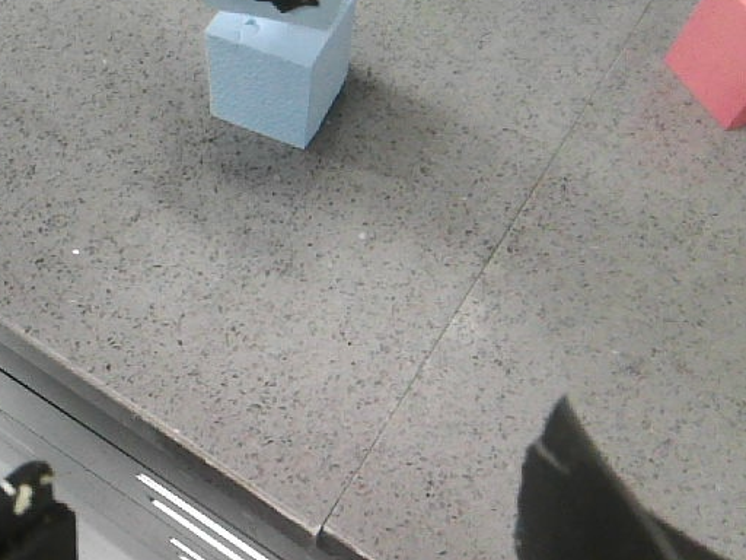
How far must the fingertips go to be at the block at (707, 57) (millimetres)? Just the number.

424

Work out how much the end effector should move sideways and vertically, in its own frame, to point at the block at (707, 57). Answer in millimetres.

right: 241 / up: 61

